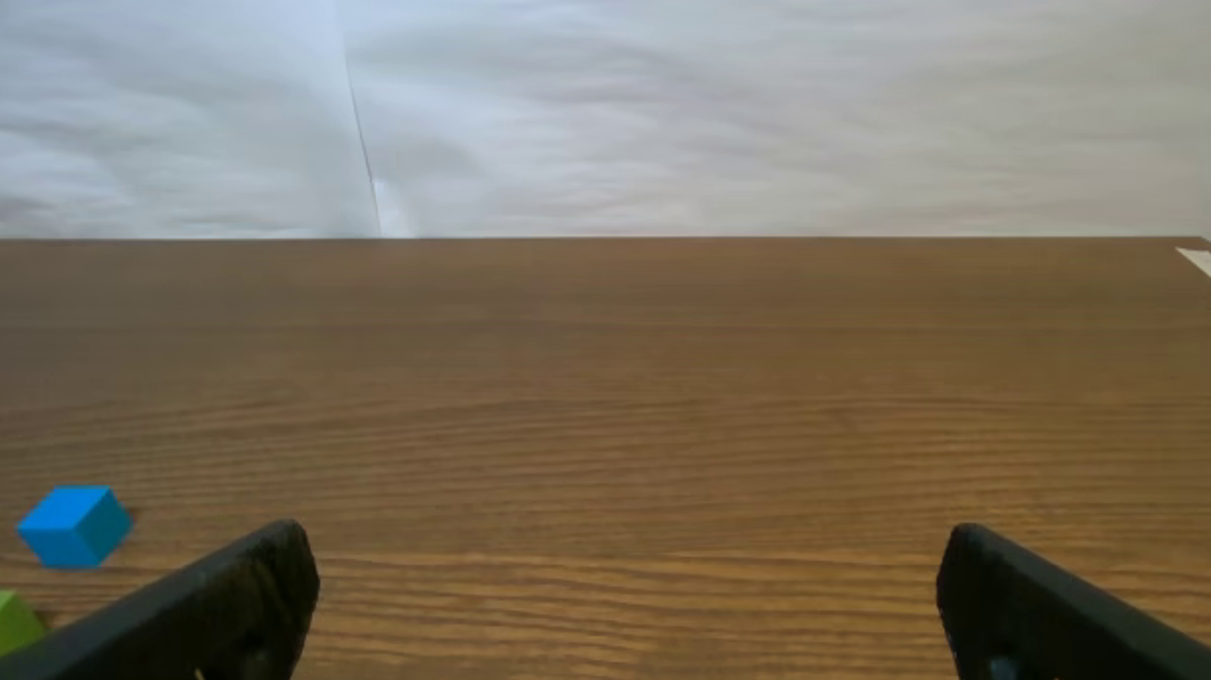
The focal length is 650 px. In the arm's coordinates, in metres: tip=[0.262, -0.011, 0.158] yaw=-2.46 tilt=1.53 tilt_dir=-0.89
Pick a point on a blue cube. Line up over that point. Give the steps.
Blue cube: pixel (76, 525)
Spot straight below the gripper: below the picture
Gap right in the picture ≈ -0.255 m
Gap up in the picture ≈ 0.141 m
Picture right, in the arm's axes = (cos(yaw), sin(yaw)) = (cos(-2.46), sin(-2.46)) = (-0.777, -0.630)
Picture up, in the arm's axes = (-sin(yaw), cos(yaw)) = (0.630, -0.777)
Move = gap right × picture right + gap up × picture up = -0.255 × (-0.777, -0.630) + 0.141 × (0.630, -0.777) = (0.287, 0.051) m
Goal = tip + move = (0.262, -0.011) + (0.287, 0.051) = (0.549, 0.040) m
Distance to move = √(0.287² + 0.051²) = 0.291 m
Lined up before moving (within 0.02 m)? 0.291 ≥ 0.02, so no
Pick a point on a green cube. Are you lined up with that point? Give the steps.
Green cube: pixel (22, 625)
Spot straight below the gripper: below the picture
Gap right in the picture ≈ -0.247 m
Gap up in the picture ≈ 0.096 m
Picture right, in the arm's axes = (cos(yaw), sin(yaw)) = (cos(-2.46), sin(-2.46)) = (-0.777, -0.630)
Picture up, in the arm's axes = (-sin(yaw), cos(yaw)) = (0.630, -0.777)
Move = gap right × picture right + gap up × picture up = -0.247 × (-0.777, -0.630) + 0.096 × (0.630, -0.777) = (0.252, 0.081) m
Goal = tip + move = (0.262, -0.011) + (0.252, 0.081) = (0.514, 0.070) m
Distance to move = √(0.252² + 0.081²) = 0.265 m
Lined up (within 0.02 m)? 0.265 ≥ 0.02, so no
